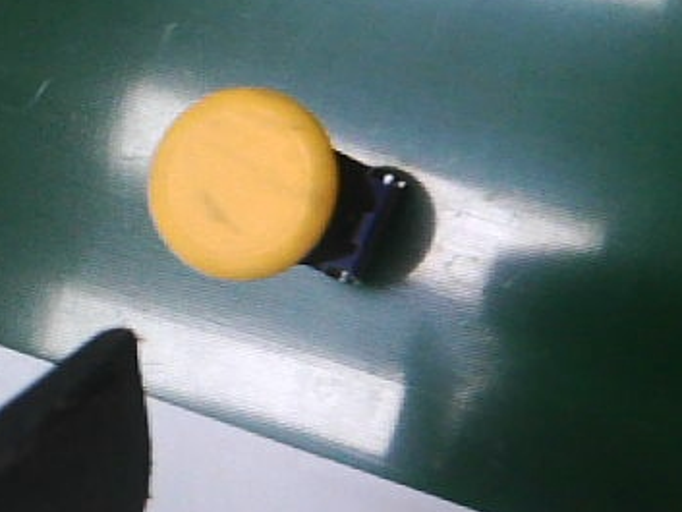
Is the gap between the fingertips and the yellow disc smaller than 190 millimeters?
(A) Yes
(B) No
Answer: (A)
